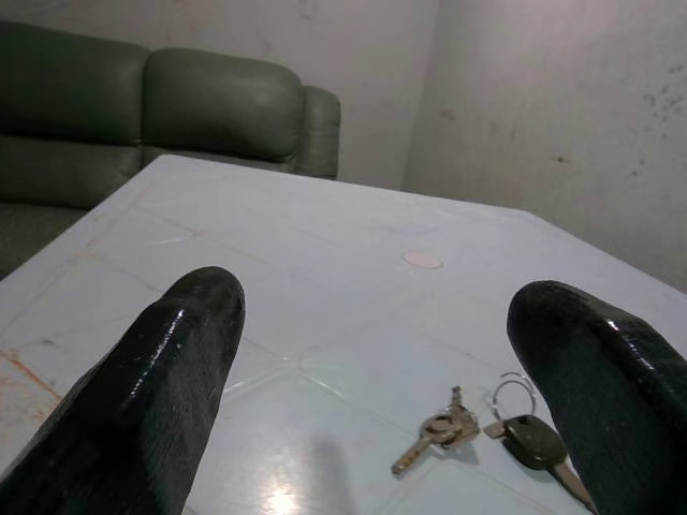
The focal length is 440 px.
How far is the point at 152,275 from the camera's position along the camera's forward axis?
0.38 metres

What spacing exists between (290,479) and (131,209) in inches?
16.42

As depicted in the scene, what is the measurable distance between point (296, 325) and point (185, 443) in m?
0.27

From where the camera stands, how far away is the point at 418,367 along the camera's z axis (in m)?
0.32

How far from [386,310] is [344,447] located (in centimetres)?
16.9

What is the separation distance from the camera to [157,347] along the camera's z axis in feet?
0.22

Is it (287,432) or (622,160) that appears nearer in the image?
(287,432)

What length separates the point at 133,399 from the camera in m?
0.06

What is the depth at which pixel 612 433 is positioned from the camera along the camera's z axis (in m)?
0.07

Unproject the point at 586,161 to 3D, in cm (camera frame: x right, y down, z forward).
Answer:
(51.4, -19.8, 94.0)

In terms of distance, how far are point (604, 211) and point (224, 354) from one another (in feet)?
3.21

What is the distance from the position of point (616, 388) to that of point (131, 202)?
0.58m

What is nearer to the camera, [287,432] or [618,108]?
[287,432]

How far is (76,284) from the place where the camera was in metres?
0.34

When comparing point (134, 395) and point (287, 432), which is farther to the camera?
point (287, 432)

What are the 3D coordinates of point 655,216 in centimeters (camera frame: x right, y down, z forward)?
(56.5, -6.8, 80.0)

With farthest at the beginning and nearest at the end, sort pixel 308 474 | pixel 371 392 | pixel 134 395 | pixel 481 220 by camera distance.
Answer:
pixel 481 220, pixel 371 392, pixel 308 474, pixel 134 395

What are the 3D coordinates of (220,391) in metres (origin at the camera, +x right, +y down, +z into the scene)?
(-0.026, 0.028, 0.087)

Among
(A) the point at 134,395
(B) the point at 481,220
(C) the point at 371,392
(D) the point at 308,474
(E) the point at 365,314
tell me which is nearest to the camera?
(A) the point at 134,395

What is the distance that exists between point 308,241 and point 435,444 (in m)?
0.32

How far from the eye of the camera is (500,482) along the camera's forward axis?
0.23 m

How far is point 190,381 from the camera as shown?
71mm

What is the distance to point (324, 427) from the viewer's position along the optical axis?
0.25 metres
